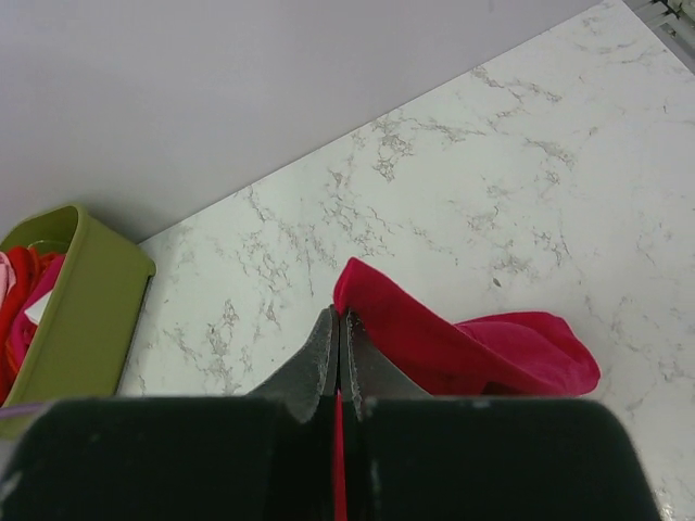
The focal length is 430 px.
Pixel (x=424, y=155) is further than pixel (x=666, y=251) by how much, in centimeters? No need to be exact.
20 cm
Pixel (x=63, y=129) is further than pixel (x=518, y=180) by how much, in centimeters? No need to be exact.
11 cm
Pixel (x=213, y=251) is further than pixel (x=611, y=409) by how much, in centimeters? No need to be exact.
37 cm
